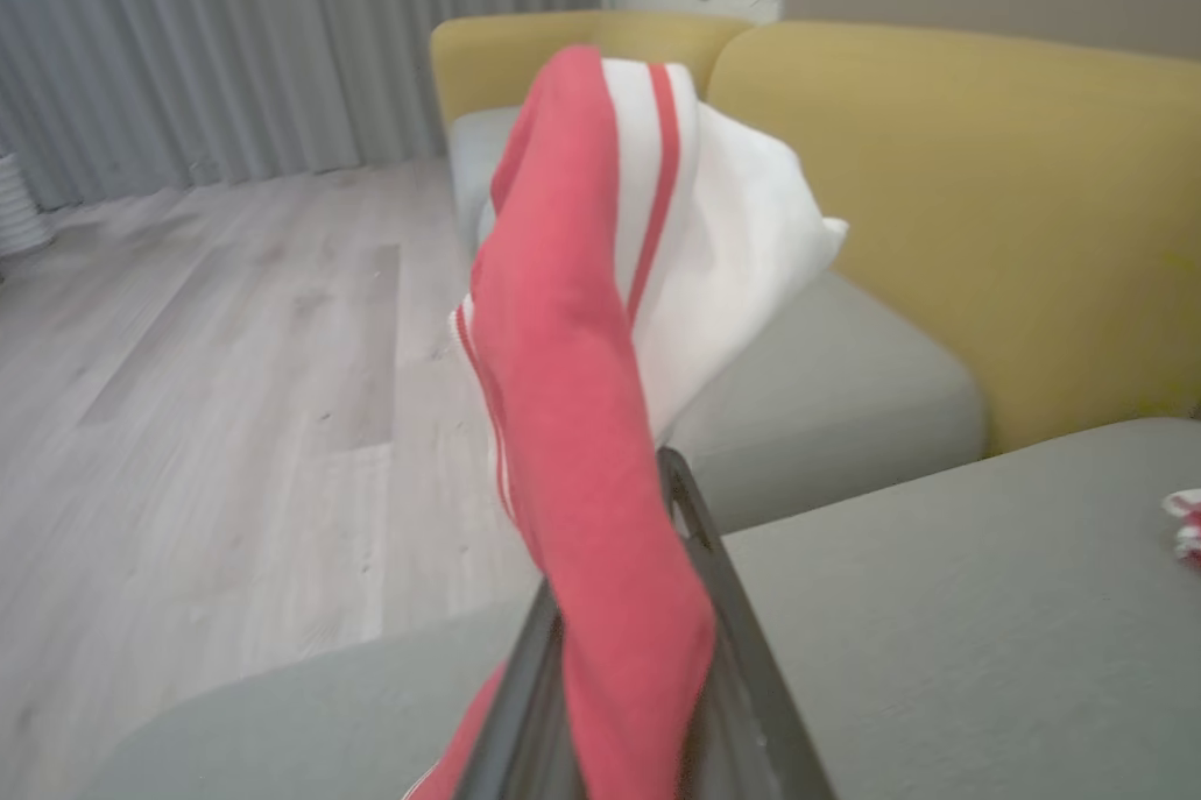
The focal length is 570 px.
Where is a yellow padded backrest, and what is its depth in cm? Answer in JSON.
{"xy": [1073, 189], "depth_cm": 61.4}
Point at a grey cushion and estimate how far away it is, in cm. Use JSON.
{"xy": [1032, 668], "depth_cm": 36.4}
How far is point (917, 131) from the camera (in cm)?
81.1
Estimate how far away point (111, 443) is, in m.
1.214
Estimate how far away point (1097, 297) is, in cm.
61.8
